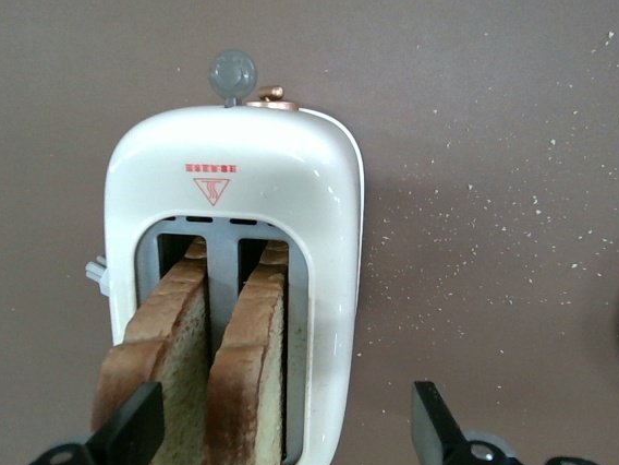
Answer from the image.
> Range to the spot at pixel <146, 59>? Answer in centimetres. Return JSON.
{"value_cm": 34.5}
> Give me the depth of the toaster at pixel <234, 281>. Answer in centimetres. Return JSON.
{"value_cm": 21.2}
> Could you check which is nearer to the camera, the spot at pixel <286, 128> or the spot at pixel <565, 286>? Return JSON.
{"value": "spot at pixel <286, 128>"}
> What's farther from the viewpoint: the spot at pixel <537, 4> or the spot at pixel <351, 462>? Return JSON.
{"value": "spot at pixel <351, 462>"}
